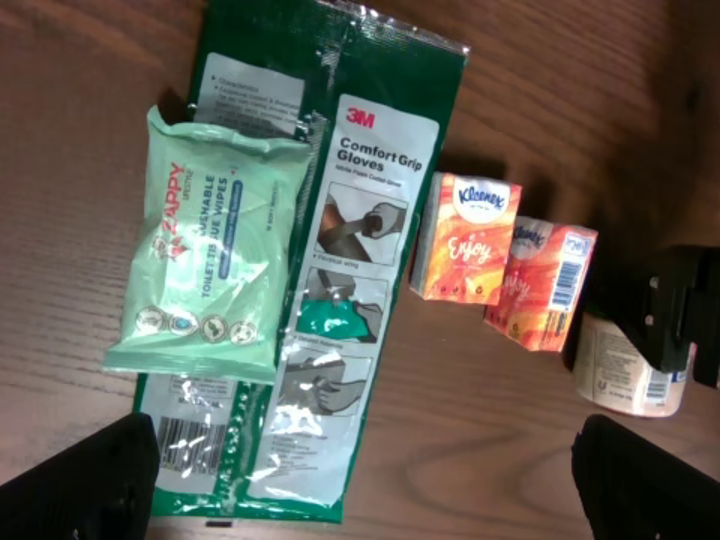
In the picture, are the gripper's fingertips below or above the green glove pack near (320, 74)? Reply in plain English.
The gripper's fingertips appear below the green glove pack near (320, 74) in the picture.
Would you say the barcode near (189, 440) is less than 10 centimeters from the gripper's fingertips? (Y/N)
N.
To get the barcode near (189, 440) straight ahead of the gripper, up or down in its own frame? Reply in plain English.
To aim directly at the barcode near (189, 440), the end effector must shift, in its own frame, down.
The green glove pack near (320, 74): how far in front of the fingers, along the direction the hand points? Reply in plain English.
Measured along the approach axis, the fingertips are short of the green glove pack near (320, 74) by 20.3 centimeters.
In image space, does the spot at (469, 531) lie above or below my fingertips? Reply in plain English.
The spot at (469, 531) appears below the fingertips in the image.
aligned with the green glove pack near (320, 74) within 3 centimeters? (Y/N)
N.
